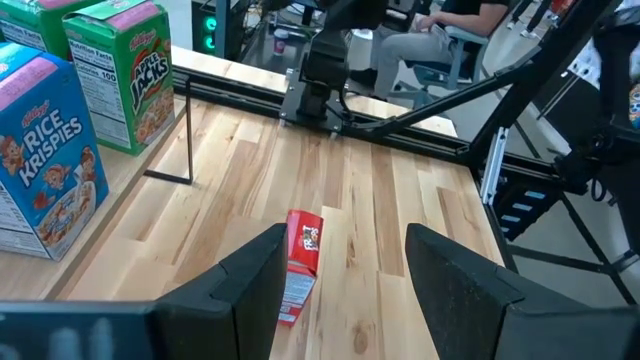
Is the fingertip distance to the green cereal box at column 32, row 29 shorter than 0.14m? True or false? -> False.
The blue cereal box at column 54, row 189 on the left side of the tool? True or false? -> True.
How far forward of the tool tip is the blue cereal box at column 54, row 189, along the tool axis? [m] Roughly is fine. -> 0.10m.
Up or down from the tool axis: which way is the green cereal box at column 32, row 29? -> Up.
